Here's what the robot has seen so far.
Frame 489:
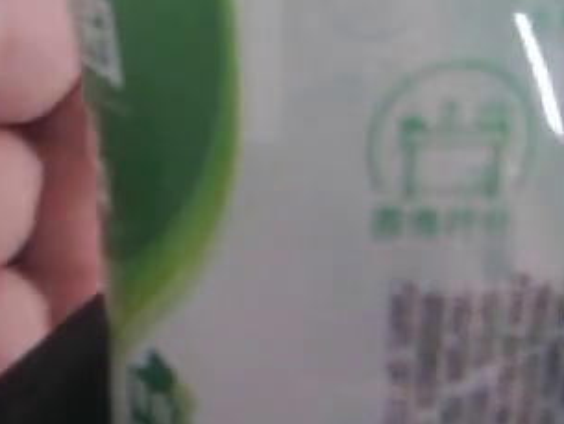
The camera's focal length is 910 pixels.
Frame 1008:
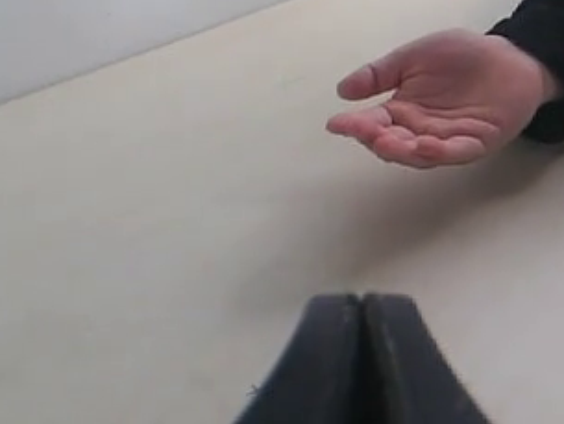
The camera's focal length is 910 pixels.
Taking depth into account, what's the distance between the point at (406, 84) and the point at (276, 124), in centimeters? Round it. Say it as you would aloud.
Sixteen centimetres.
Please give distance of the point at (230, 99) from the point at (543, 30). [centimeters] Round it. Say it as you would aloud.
Twenty-six centimetres.
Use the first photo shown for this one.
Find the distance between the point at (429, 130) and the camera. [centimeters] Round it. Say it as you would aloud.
Seven centimetres.
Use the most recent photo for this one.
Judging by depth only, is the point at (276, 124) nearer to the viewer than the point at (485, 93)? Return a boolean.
False
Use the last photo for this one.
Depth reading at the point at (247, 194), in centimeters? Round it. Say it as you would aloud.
Sixty-one centimetres.
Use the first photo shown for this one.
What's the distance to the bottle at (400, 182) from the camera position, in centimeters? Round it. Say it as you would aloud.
Seven centimetres.
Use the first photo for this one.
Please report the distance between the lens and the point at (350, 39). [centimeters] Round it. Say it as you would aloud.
Seven centimetres.
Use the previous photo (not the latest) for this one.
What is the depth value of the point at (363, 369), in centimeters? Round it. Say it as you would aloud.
Eight centimetres.
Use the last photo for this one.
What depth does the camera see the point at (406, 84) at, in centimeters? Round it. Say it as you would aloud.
Fifty-five centimetres.
